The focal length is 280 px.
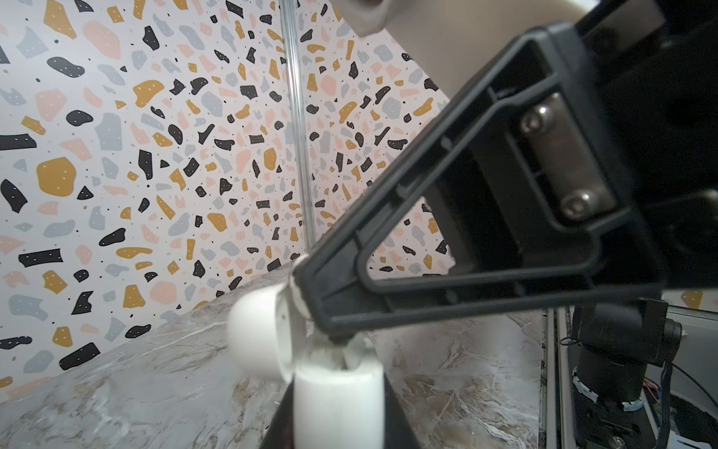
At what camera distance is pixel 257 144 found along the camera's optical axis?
0.83m

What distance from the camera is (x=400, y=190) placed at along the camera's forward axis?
0.07m

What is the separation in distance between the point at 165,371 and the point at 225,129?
0.55m

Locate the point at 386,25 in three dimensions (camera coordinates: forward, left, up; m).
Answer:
(0.114, -0.010, 0.073)

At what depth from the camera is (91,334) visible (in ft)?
1.72

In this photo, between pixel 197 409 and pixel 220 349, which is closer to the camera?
pixel 197 409

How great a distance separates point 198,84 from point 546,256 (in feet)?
2.66

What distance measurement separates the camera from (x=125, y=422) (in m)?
0.37

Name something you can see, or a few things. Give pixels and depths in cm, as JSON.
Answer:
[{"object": "white charging case", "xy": [338, 401], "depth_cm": 5.6}]

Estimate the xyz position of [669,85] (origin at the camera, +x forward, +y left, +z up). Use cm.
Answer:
(6.7, -6.6, 2.8)

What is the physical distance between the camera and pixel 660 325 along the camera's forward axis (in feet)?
1.08

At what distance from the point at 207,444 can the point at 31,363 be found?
1.324 feet

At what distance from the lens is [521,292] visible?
0.07 m

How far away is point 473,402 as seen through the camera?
0.40 m

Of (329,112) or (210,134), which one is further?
(329,112)

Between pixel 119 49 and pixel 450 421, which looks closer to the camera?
pixel 450 421

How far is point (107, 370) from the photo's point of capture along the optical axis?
474mm
